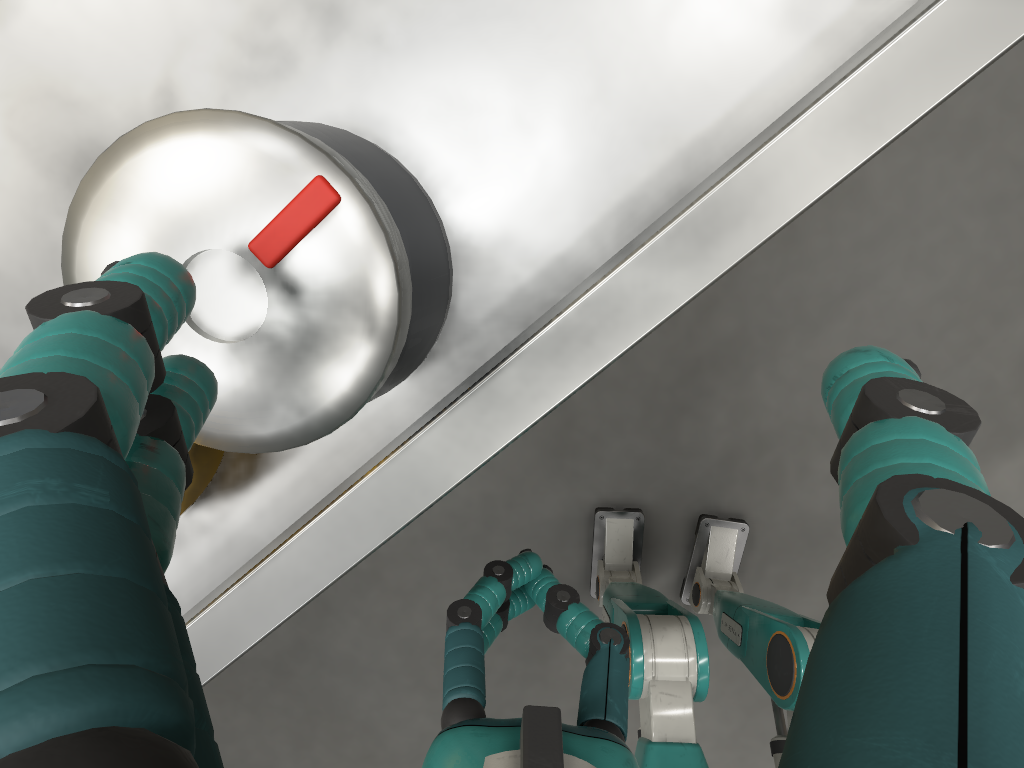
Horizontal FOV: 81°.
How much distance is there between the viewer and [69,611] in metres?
0.046

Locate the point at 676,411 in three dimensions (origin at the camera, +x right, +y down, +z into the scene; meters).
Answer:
(0.311, 0.052, 1.123)

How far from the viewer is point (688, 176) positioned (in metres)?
0.204

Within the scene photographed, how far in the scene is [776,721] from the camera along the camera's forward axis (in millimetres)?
853

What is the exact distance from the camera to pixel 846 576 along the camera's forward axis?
0.085 m

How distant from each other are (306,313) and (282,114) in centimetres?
9.4

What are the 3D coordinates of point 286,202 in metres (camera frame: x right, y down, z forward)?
(-0.055, -0.044, 0.144)

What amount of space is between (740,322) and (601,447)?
0.343 meters

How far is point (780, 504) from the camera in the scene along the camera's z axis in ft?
3.830

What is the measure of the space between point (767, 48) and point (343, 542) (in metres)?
0.222

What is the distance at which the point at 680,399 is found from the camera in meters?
1.117

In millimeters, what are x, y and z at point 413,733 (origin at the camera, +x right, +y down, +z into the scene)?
(-224, 794, 1352)

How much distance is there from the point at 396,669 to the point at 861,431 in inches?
54.69

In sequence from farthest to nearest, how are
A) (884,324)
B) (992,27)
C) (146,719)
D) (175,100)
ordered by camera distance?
(884,324), (175,100), (992,27), (146,719)

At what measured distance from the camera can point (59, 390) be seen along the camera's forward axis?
72mm

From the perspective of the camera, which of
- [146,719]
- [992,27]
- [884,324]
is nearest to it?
[146,719]

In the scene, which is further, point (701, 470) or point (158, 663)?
point (701, 470)

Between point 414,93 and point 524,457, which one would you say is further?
point 524,457

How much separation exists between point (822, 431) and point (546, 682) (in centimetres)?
78.1

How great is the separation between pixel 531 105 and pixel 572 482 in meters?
1.019

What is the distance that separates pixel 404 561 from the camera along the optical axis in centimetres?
123.2

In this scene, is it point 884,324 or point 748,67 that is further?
point 884,324

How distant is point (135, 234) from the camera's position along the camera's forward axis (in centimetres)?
14.7
